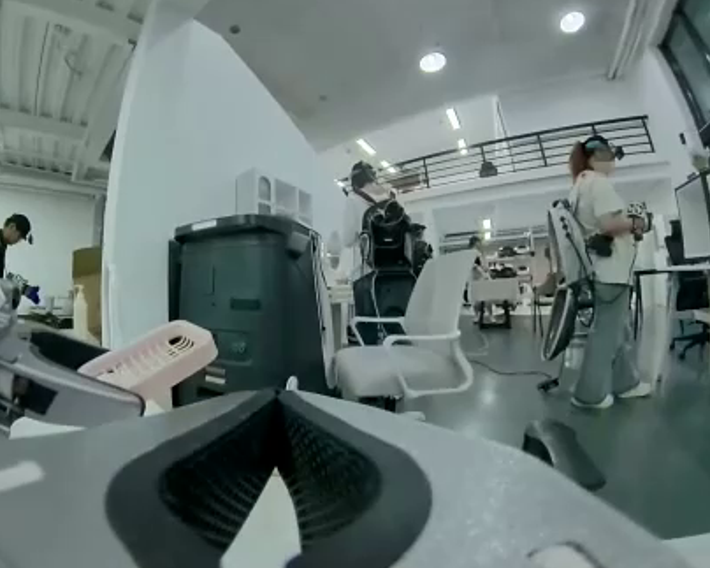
measured depth of the pink basket at (152, 354)	0.19 m
Euclidean the pink basket at (152, 354)–the spot at pixel (283, 20)	5.75 m
the spot at pixel (415, 71) z-depth	4.84 m
